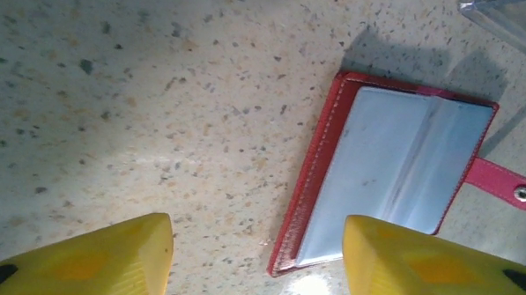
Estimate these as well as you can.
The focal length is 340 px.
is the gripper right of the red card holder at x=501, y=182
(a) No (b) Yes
a
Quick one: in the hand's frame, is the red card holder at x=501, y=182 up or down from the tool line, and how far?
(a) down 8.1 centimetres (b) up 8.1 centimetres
a
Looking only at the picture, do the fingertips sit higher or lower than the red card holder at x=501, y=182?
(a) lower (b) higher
a
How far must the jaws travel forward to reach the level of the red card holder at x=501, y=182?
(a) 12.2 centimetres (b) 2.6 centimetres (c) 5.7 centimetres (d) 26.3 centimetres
a
